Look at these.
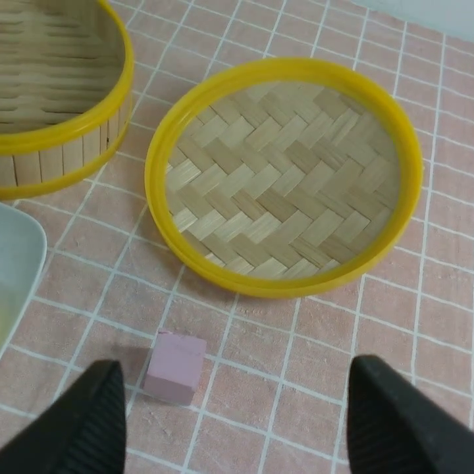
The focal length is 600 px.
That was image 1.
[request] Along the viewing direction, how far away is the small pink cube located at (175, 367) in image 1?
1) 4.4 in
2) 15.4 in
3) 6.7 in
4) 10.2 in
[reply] 2) 15.4 in
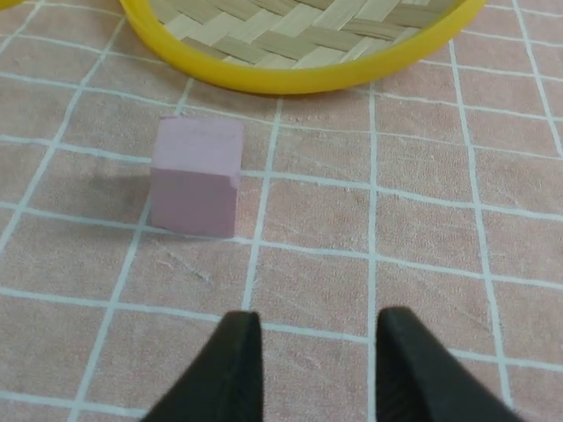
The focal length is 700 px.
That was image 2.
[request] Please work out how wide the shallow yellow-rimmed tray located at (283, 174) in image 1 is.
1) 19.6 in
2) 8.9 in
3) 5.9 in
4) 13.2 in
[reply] 2) 8.9 in
